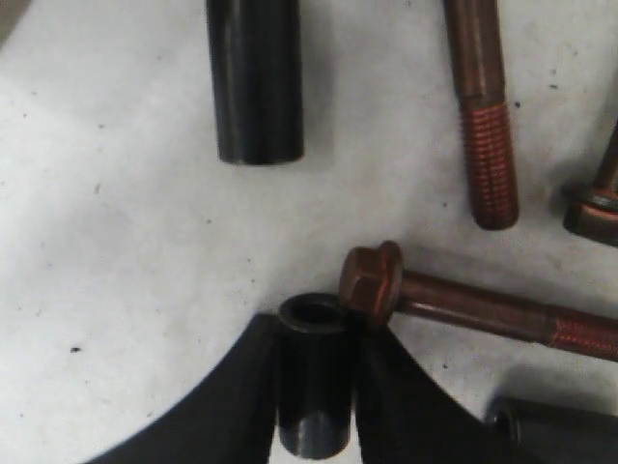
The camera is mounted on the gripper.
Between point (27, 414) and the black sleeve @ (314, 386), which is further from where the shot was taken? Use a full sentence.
As for the black sleeve @ (314, 386) and point (27, 414), the farther away is point (27, 414).
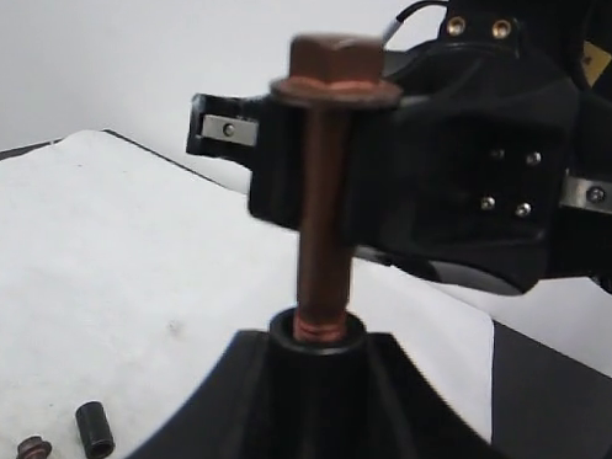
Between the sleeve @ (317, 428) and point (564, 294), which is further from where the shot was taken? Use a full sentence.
As for point (564, 294) and the sleeve @ (317, 428), the farther away is point (564, 294).
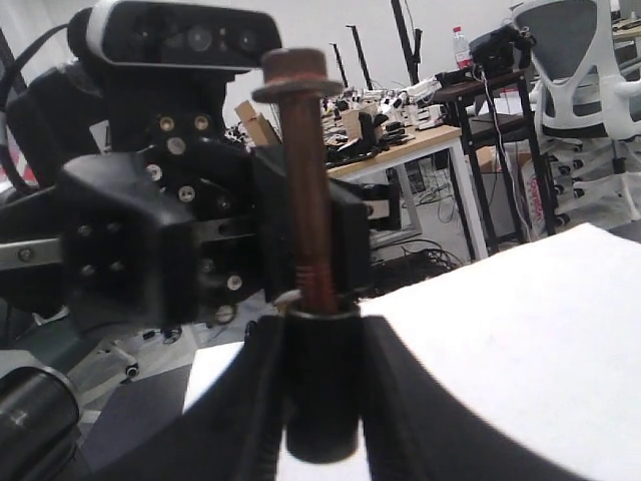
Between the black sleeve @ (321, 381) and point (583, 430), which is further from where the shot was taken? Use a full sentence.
As for point (583, 430) and the black sleeve @ (321, 381), the farther away is point (583, 430).
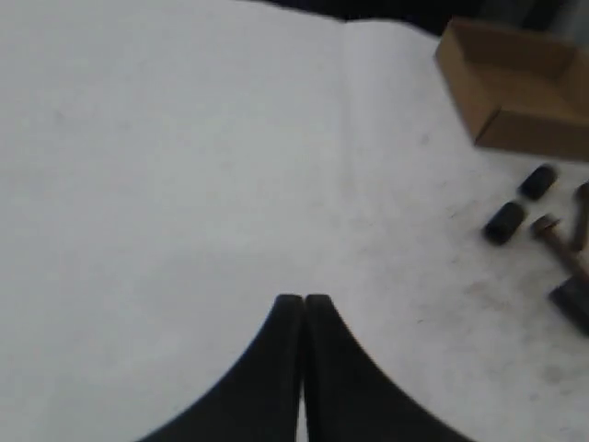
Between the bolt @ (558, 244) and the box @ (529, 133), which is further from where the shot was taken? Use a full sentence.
As for the box @ (529, 133) and the bolt @ (558, 244), the farther away is the box.
